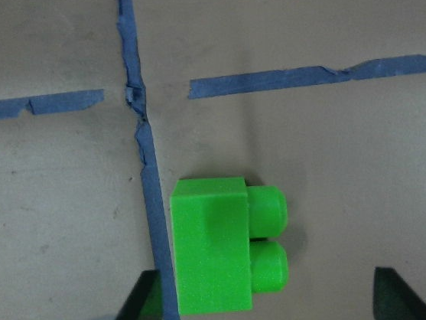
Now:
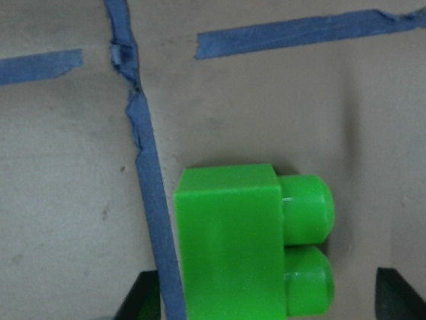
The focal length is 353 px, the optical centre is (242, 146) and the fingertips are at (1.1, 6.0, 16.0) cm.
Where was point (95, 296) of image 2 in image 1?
[104, 279]
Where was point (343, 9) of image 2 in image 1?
[296, 65]
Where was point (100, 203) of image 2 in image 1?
[112, 205]
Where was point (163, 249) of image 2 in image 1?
[159, 243]
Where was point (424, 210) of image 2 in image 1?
[360, 214]
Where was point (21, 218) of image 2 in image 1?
[49, 216]
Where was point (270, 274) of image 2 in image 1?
[239, 260]
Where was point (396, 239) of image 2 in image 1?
[339, 236]
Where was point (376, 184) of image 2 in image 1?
[323, 194]
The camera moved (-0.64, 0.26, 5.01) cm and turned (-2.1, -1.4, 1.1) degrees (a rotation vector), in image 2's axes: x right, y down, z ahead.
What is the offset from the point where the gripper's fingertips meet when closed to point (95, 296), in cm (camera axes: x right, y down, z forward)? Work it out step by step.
Same point in image 1: (104, 279)
Lens distortion: small
Without the rotation = (104, 279) rotated by (2.1, 1.4, -1.1) degrees = (118, 266)
Disparity in y = 266 - 296 = -30 px
Pixels from centre = 266 - 146 = 120 px
Depth = (focal length * move down - pixels from centre * move ahead) / disparity = (353 * 0.26 - 120 * 5.01) / (-30) = (91.78 - 601.2) / (-30) = -509.42 / (-30) = 17.0 cm
Right of the camera = (x - centre x) * depth / focal length = (95 - 242) * 17.0 / 353 = -7.1 cm
Down from the camera = (y - centre y) * depth / focal length = (296 - 146) * 17.0 / 353 = 7.2 cm
From the fingertips = (right, down, depth) - fingertips = (-7.1, 7.2, 17.0) - (1.1, 6.0, 16.0) = (-8.2, 1.2, 1.0) cm
Would the fingertips close on that exact spot? no
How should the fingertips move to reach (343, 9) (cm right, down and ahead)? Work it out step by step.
Same point in image 1: (296, 65)
Lens distortion: small
Without the rotation = (296, 65) rotated by (2.1, 1.4, -1.1) degrees = (304, 50)
Disparity in y = 50 - 9 = 41 px
Pixels from centre = 50 - 146 = -96 px
Depth = (focal length * move down - pixels from centre * move ahead) / disparity = (353 * 0.26 - (-96) * 5.01) / 41 = (91.78 - (-480.96)) / 41 = 572.74 / 41 = 14.0 cm
Right of the camera = (x - centre x) * depth / focal length = (343 - 242) * 14.0 / 353 = 4.0 cm
Down from the camera = (y - centre y) * depth / focal length = (9 - 146) * 14.0 / 353 = -5.4 cm
From the fingertips = (right, down, depth) - fingertips = (4.0, -5.4, 14.0) - (1.1, 6.0, 16.0) = (2.9, -11.4, -2.0) cm
Would the fingertips close on that exact spot? no
